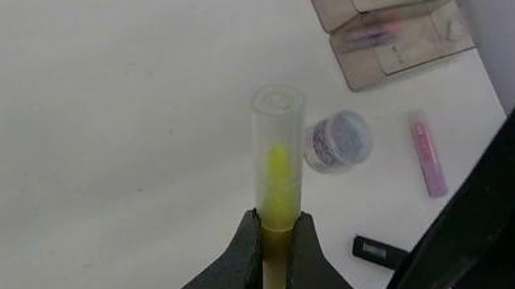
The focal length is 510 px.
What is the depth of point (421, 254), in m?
0.17
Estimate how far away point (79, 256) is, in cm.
41.0
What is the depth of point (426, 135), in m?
0.68
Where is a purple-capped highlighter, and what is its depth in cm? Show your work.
Location: (421, 130)
Endpoints: (415, 112), (439, 196)
Span in pixels = sqrt((439 - 415)**2 + (196 - 112)**2) = 87 px
Real span ~ 11.9 cm
Distance = focal length * real span / span in pixels = 510 * 11.9 / 87 = 69.8 cm
